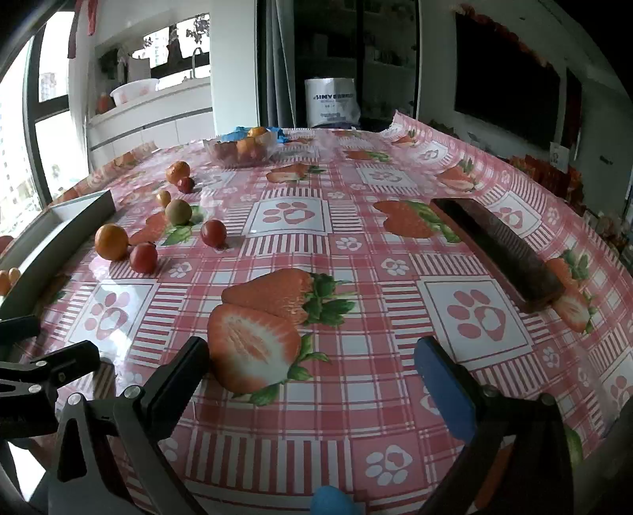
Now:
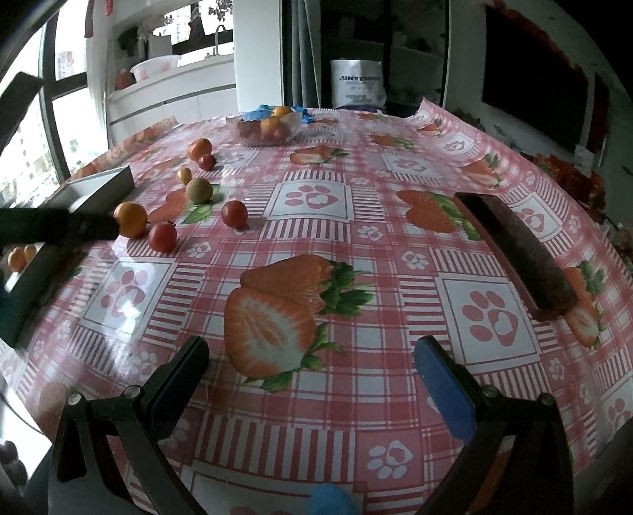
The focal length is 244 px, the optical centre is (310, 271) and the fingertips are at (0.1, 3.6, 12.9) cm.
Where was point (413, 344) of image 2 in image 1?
[401, 347]
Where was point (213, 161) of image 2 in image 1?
[191, 183]
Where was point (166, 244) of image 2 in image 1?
[148, 265]
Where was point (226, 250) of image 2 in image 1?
[207, 269]
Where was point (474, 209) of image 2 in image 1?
[452, 213]
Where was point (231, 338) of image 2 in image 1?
[215, 355]
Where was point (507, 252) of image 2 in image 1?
[488, 251]
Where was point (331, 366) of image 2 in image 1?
[318, 376]
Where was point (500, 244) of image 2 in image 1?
[480, 244]
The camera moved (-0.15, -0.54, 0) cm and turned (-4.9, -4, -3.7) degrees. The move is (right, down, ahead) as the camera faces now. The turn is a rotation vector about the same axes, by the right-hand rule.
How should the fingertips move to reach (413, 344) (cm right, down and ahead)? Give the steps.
Match in image 1: (401, 347)
Lens distortion: small
Corrected for the turn = (401, 347) rotated by (4.9, 4, 3.7) degrees = (414, 333)
Shift in y = 333 - 344 = -11 px
Pixels from centre = 333 - 271 = 62 px
Depth = (focal length * move down - pixels from centre * move ahead) / shift = (244 * (-0.54) - 62 * 0) / (-11) = (-131.76 - 0) / (-11) = -131.76 / (-11) = 12.0 cm
Right of the camera: about 5.6 cm
Down from the camera: about 4.0 cm
From the fingertips = (right, down, depth) - fingertips = (5.6, 4.0, 12.0) - (0.1, 3.6, 12.9) = (5.5, 0.4, -0.9) cm
Between the fingers? no
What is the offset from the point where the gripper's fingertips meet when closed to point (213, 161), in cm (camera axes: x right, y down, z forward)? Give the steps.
Match in image 1: (191, 183)
Lens distortion: too large to triangulate
Estimated depth: about 28.1 cm
Right of the camera: about -12.8 cm
Down from the camera: about -14.5 cm
From the fingertips = (right, down, depth) - fingertips = (-12.8, -14.5, 28.1) - (0.1, 3.6, 12.9) = (-12.9, -18.1, 15.2) cm
Between the fingers? no
